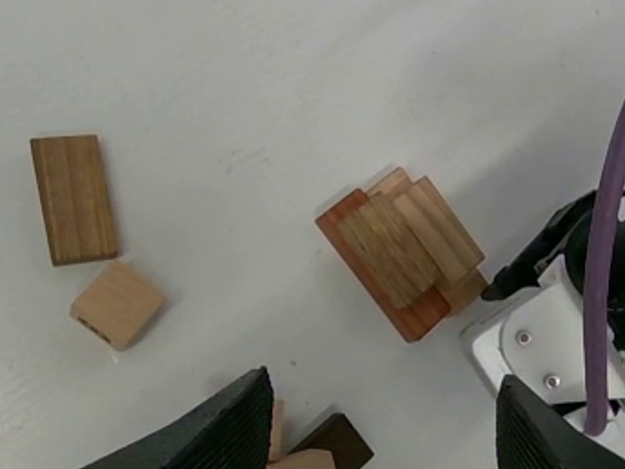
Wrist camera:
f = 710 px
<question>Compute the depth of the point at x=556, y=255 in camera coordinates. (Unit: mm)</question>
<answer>302 millimetres.</answer>
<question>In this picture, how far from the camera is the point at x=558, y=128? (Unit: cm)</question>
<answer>That's 48.2 centimetres.</answer>
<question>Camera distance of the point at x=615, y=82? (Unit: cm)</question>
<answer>About 51.0 centimetres from the camera.</answer>
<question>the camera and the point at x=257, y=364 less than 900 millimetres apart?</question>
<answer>Yes</answer>
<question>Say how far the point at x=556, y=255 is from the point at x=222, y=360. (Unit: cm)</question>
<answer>Best guess: 17.8 centimetres.</answer>
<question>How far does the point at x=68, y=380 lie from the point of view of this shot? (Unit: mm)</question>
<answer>Close to 347 millimetres.</answer>
